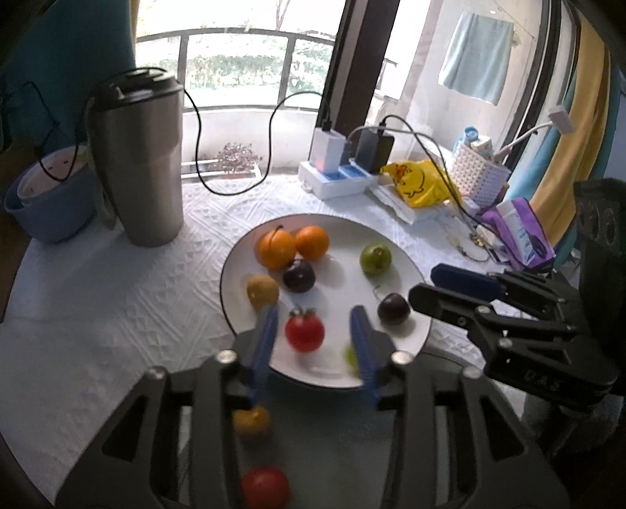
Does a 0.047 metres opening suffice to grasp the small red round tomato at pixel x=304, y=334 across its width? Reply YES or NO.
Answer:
YES.
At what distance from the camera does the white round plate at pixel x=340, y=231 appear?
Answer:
I'd say 24.9 centimetres.
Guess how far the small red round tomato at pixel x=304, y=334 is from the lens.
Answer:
I'd estimate 14.3 centimetres.
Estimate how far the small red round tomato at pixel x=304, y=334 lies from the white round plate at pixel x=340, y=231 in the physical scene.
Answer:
They're about 13.3 centimetres apart.
